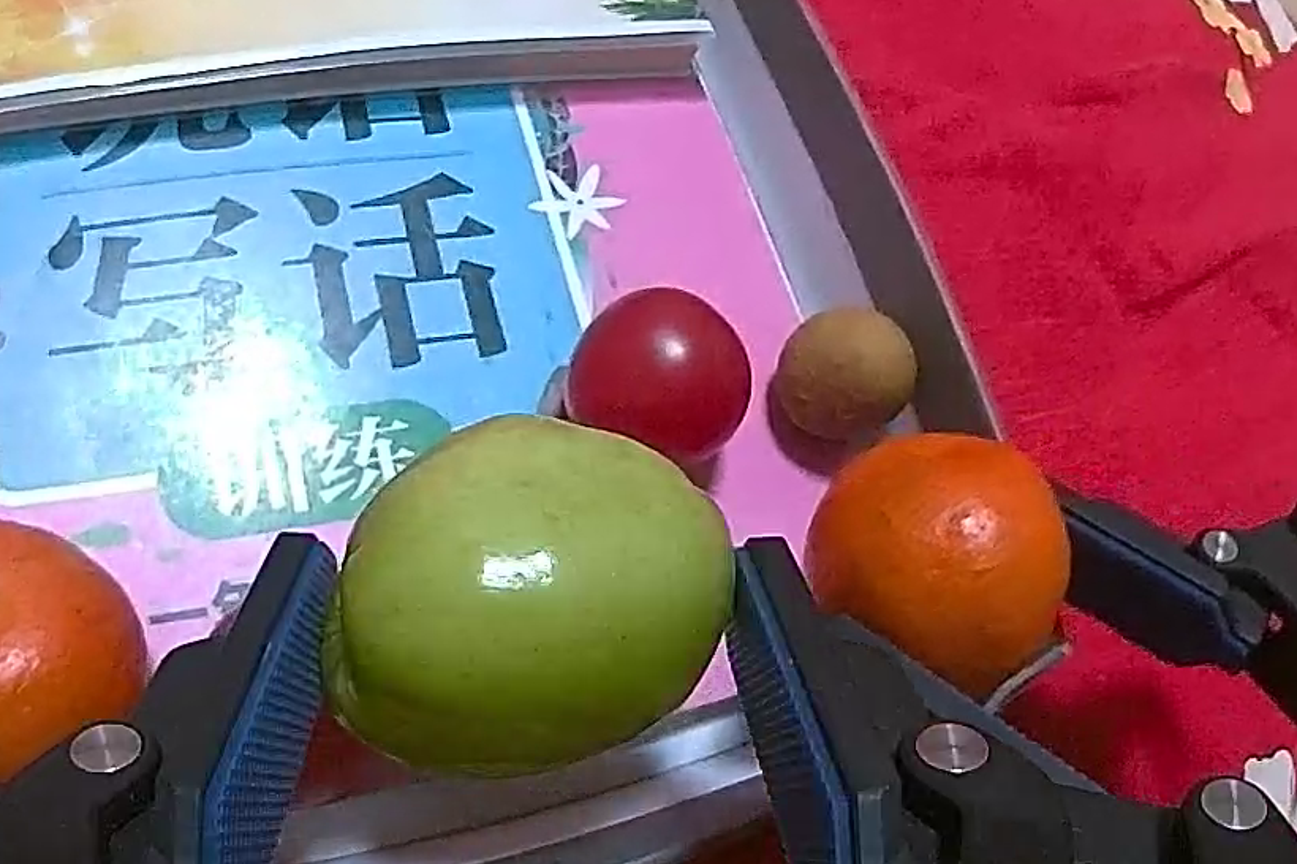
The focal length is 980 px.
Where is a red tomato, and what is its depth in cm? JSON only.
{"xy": [660, 371], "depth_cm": 15.9}
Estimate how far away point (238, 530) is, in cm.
15.2
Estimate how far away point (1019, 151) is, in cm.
24.1
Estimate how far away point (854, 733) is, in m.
0.08
